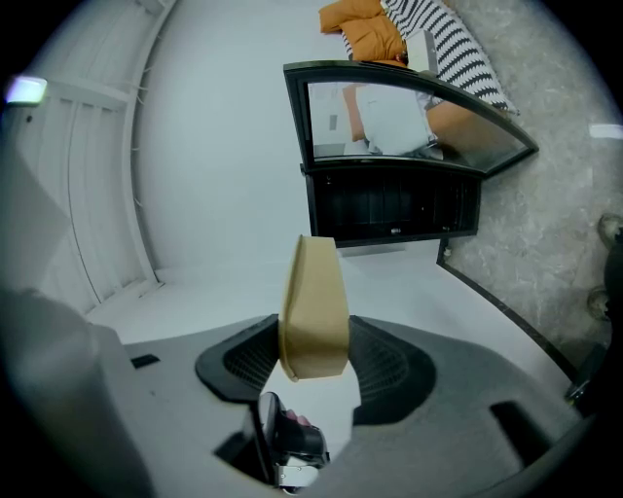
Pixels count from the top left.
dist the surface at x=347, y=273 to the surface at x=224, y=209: 104 cm
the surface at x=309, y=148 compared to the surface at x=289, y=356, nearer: the surface at x=289, y=356
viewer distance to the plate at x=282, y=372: not visible
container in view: true
